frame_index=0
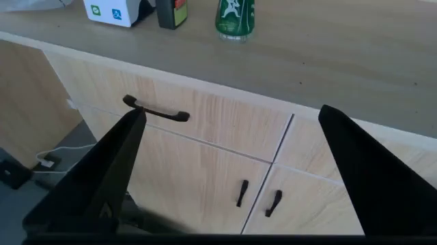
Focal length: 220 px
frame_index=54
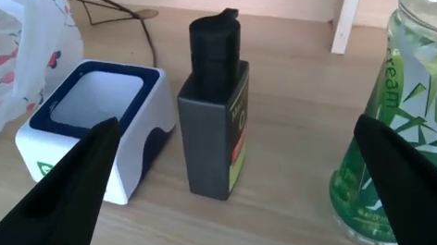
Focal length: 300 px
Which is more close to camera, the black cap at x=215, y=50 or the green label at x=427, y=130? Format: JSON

{"answer": "green label"}

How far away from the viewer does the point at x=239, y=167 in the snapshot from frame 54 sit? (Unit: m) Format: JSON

{"answer_m": 0.262}

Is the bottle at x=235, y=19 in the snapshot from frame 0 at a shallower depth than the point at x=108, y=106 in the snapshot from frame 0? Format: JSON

{"answer": true}

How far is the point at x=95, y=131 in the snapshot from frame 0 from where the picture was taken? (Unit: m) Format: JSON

{"answer_m": 0.549}

